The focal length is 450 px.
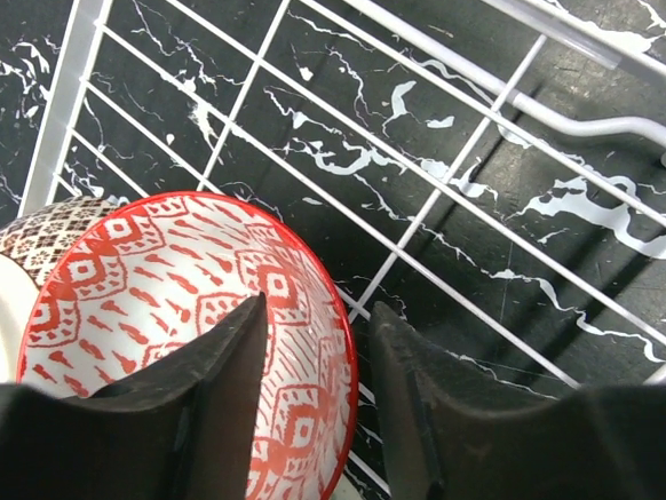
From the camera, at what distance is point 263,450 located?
16.5 cm

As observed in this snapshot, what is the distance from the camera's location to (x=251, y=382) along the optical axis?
0.115 meters

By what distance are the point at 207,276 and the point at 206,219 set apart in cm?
3.6

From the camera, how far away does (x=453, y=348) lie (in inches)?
7.84

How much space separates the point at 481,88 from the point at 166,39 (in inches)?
6.61

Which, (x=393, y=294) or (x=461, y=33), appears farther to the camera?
(x=393, y=294)

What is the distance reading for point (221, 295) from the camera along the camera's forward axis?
0.596ft

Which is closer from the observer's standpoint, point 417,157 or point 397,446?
point 397,446

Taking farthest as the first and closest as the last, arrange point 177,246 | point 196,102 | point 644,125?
point 196,102 > point 177,246 > point 644,125

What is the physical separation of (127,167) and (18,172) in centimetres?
11.1

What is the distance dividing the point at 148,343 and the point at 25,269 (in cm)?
5.4

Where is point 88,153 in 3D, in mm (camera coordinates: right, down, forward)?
(-154, -61, 278)

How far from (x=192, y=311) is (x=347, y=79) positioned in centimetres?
12.2

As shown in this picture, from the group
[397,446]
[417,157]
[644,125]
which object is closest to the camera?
[397,446]

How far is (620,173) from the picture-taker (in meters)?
0.164

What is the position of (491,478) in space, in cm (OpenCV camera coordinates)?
(1.7, 2.5, 4.9)

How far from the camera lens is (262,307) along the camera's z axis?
0.446ft

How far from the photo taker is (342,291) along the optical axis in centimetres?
21.6

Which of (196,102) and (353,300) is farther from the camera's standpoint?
(196,102)

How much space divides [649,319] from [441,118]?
4.33 inches

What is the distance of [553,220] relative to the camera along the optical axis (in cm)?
17.5

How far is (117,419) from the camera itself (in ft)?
0.142

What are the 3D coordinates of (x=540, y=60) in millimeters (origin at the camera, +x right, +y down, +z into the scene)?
(78, -71, 169)
